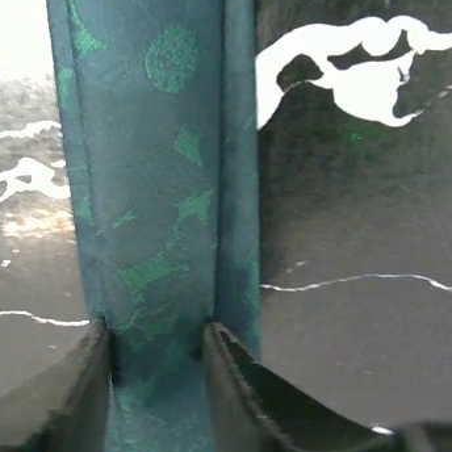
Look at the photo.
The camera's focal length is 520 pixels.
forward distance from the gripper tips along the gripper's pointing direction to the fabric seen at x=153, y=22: 0.9 in
